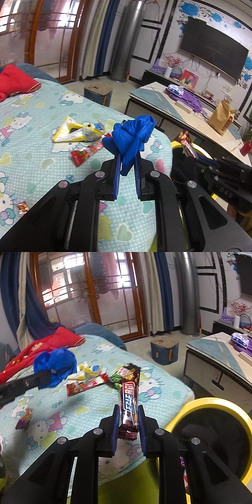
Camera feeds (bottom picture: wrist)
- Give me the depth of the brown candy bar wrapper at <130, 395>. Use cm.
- ~12.2 cm
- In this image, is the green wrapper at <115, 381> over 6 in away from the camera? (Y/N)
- Y
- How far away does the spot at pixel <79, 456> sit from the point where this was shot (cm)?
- ~5.4 cm
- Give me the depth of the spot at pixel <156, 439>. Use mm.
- ~72 mm
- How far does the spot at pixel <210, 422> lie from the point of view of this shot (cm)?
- ~26.9 cm
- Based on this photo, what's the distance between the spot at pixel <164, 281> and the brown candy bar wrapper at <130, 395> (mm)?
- ~2152 mm
